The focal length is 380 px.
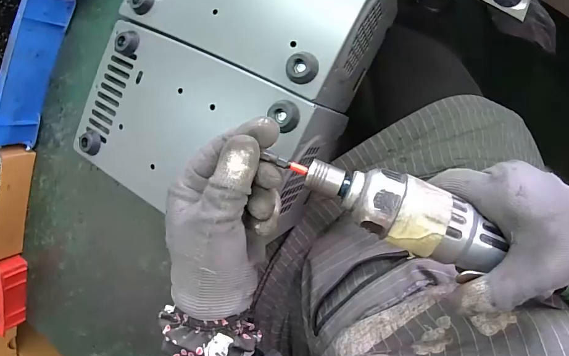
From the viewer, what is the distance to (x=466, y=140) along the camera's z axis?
40.4 centimetres

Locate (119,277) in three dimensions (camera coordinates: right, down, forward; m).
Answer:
(-0.188, 0.111, 0.392)

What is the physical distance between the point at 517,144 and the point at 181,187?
0.402 metres

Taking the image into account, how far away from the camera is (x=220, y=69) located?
0.313m

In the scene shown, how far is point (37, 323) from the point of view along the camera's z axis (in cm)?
47.7

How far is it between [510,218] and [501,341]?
94 millimetres

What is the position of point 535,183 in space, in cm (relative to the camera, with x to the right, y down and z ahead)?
(14.7, 0.2, 18.8)

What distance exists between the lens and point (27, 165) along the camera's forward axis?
0.415 m

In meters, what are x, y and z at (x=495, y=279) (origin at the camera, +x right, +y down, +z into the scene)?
(0.115, 0.054, 0.179)

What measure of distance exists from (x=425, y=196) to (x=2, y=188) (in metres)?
0.473

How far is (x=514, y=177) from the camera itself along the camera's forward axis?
7.53 inches

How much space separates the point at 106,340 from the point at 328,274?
0.299 meters

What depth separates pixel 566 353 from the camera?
0.544 ft

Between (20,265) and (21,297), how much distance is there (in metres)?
0.066

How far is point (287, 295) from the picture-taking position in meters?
0.466

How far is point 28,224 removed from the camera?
449mm

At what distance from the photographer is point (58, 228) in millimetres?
423
